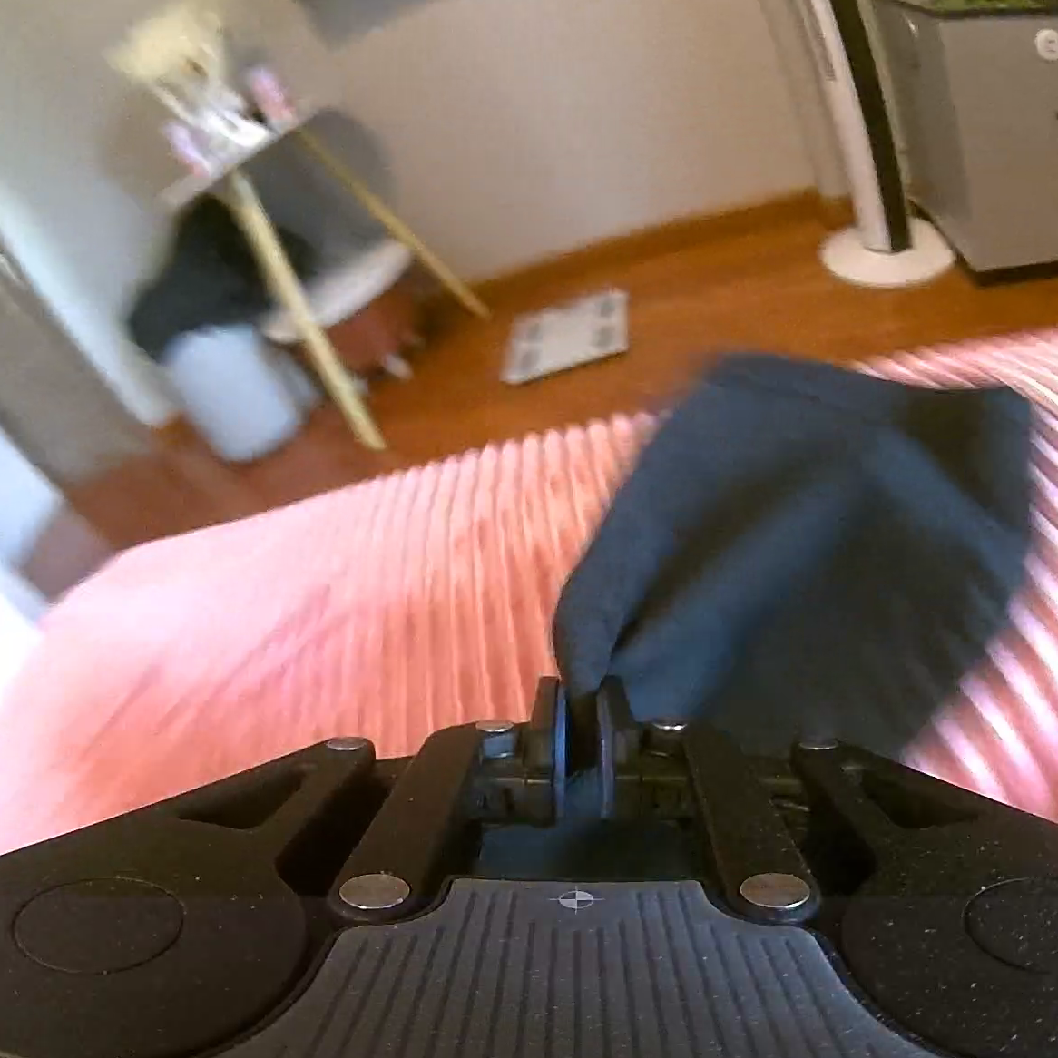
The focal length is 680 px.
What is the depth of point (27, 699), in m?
0.484
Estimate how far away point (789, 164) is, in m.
1.427
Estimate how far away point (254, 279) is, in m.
1.484
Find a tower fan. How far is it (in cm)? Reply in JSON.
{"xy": [872, 112], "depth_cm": 102.3}
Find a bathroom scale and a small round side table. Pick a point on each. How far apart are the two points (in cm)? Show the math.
Bathroom scale: pixel (568, 334), depth ≈ 148.0 cm
Small round side table: pixel (245, 152), depth ≈ 109.9 cm
Offset across the image ≈ 73.8 cm
Depth offset = 148.0 - 109.9 = 38.1 cm
Straight-line distance = √(offset across the image² + depth offset²) = √(73.8² + 38.1²) = 83.1 cm
